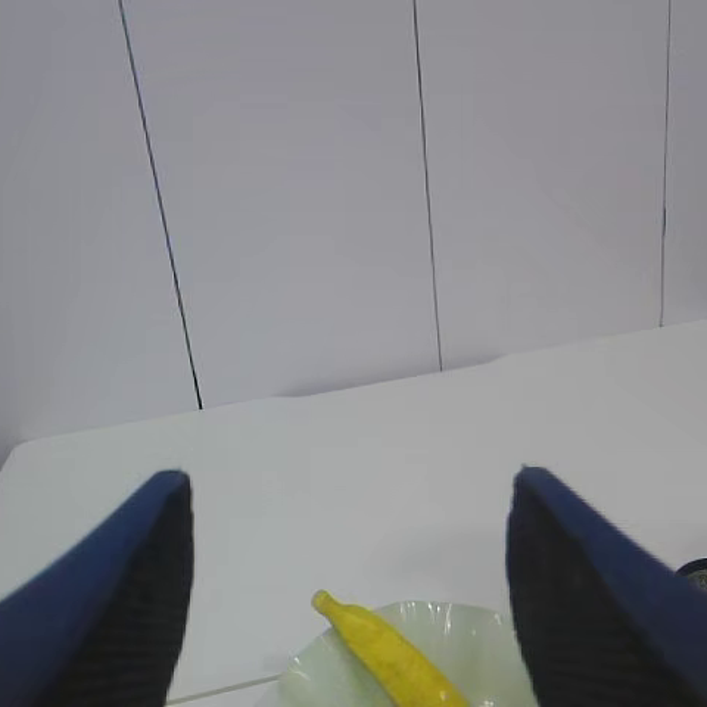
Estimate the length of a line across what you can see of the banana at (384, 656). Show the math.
True span ≈ 3.5 cm
Edges: (370, 671), (404, 637)
Span in the image = √((404 - 370)² + (671 - 637)²) = 48 px
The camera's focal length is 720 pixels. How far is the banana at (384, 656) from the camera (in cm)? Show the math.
Distance from the camera = focal length · true span / span in the image = 720 · 3.5 / 48 = 52.5 cm
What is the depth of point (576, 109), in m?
1.087
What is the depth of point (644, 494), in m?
0.781
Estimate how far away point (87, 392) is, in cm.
109.6
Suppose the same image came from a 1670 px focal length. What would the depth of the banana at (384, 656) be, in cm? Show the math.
Distance from the camera = focal length · true span / span in the image = 1670 · 3.5 / 48 = 121.8 cm
